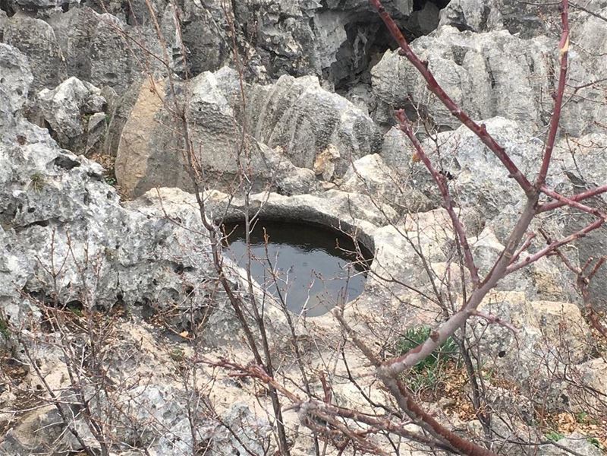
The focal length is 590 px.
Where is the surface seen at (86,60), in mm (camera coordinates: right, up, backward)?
(-5512, 4257, -14930)

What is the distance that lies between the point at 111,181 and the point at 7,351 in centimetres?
646

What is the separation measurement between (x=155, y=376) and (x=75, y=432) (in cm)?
213

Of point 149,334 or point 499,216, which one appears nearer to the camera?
point 149,334

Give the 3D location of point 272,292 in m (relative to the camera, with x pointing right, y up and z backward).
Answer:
(-0.48, -0.97, -8.87)

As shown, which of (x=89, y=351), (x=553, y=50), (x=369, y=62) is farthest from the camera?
(x=369, y=62)

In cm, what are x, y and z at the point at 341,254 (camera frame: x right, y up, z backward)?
(71, -48, -1085)

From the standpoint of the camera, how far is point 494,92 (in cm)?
1512

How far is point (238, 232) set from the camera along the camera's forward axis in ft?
36.2

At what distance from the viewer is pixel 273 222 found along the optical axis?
11148 mm

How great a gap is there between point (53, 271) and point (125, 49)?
11.7 meters

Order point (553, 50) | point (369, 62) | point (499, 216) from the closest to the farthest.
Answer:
1. point (499, 216)
2. point (553, 50)
3. point (369, 62)

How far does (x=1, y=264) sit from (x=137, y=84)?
798 centimetres

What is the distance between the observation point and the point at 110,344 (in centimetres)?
522

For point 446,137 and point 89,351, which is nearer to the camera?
point 89,351

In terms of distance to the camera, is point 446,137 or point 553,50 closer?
point 446,137

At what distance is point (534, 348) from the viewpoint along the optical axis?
6312mm

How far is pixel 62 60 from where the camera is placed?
14.1m

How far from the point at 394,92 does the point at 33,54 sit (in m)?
9.29

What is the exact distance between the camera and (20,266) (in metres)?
5.77

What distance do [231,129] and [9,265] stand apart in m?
6.26

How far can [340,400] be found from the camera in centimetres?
556

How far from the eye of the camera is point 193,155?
3652 mm
